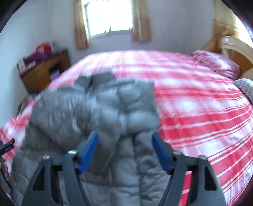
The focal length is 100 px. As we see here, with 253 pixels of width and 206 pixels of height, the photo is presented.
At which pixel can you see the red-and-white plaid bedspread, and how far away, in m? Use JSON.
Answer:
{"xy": [197, 103], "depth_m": 0.271}

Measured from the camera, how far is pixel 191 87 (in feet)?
1.13

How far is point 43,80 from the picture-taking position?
1.16m

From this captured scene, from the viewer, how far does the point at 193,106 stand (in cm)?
26.3

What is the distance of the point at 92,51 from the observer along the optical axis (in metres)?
1.78

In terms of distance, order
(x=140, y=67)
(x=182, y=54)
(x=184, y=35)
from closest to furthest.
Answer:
(x=140, y=67)
(x=182, y=54)
(x=184, y=35)

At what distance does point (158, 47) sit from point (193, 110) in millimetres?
1919

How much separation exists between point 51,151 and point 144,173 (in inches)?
8.23

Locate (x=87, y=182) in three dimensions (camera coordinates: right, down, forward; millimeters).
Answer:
(-62, 128, 121)

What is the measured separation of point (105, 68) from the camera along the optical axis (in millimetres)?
591

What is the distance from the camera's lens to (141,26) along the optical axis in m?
1.29

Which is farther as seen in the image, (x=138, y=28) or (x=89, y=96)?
(x=138, y=28)

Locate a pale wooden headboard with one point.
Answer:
(235, 47)

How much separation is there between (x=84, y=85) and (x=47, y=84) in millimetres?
1498

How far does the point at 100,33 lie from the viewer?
1.57 metres

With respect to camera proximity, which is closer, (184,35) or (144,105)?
(144,105)

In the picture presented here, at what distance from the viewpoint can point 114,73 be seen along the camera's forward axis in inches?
19.76

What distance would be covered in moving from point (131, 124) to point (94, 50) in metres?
2.12

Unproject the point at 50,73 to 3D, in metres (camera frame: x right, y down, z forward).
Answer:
(-1.425, -0.667, 1.413)

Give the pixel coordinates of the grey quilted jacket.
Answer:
[101,104]
